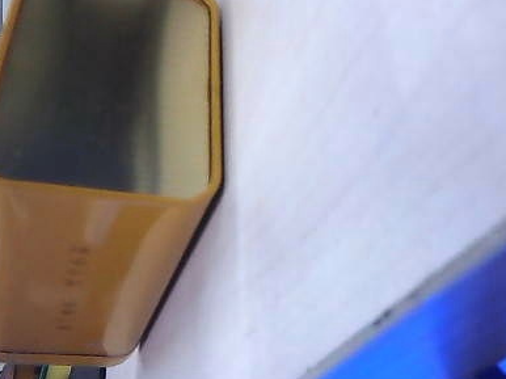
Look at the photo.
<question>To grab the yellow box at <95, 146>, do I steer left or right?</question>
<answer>left</answer>
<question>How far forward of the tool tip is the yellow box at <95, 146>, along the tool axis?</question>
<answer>roughly 5.9 centimetres</answer>
